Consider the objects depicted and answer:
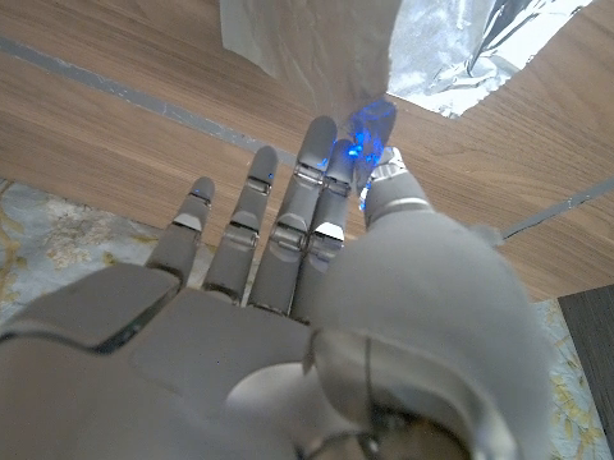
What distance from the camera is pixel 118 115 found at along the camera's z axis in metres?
0.298

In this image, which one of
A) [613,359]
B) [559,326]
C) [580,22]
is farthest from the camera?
[613,359]

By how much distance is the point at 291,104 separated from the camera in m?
0.266

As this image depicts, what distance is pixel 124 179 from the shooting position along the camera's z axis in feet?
1.274

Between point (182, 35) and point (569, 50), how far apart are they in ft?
0.922

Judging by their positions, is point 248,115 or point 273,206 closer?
point 248,115

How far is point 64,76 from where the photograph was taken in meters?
0.266

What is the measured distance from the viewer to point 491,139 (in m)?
0.274

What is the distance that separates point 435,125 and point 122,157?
1.196 feet

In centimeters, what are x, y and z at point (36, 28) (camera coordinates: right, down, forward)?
(-23.3, -16.0, 23.3)

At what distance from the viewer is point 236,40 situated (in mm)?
225

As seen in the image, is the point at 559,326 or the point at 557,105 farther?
the point at 559,326

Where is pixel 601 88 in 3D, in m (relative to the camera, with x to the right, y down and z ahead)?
(0.216, -0.096, 0.229)

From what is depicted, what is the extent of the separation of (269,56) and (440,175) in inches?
8.09

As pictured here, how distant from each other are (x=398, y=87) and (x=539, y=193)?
0.658 feet

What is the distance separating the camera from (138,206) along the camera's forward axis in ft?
1.449

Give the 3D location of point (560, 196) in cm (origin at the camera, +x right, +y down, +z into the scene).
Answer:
(26.4, -3.2, 31.9)

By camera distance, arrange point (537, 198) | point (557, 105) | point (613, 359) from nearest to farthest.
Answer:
point (557, 105)
point (537, 198)
point (613, 359)

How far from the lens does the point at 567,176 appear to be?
298mm

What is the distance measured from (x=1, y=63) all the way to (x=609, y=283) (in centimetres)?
78.8

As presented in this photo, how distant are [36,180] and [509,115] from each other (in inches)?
24.31

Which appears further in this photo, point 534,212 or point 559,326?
point 559,326

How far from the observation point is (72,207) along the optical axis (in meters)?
0.449
